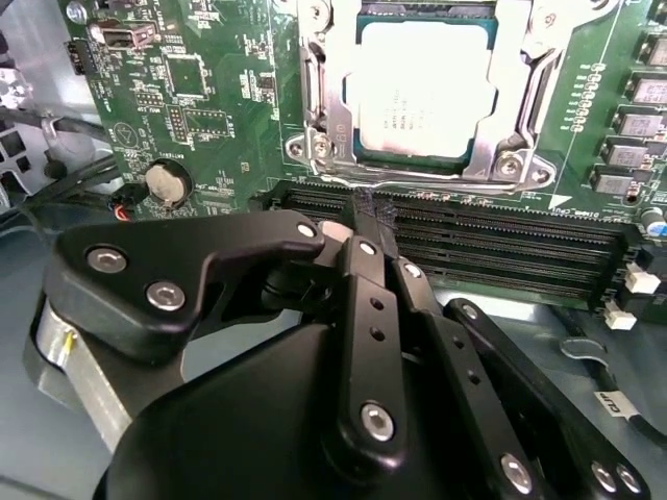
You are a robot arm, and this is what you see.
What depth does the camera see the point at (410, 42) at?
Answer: about 0.128m
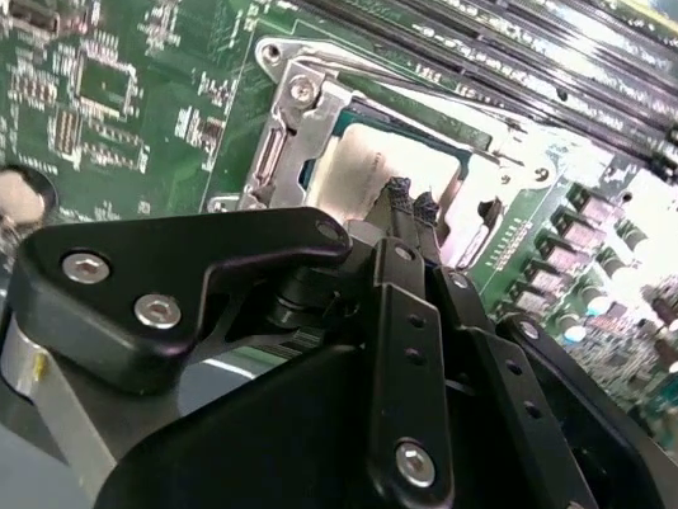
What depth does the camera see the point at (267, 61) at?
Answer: about 0.151m
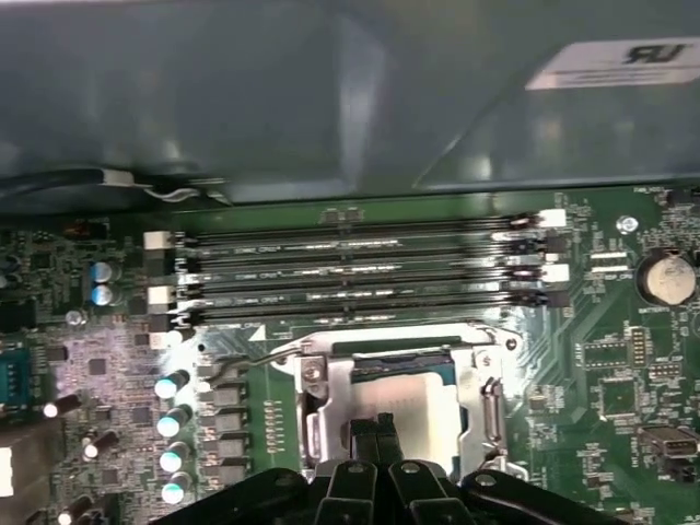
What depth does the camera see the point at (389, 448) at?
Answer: about 0.129m
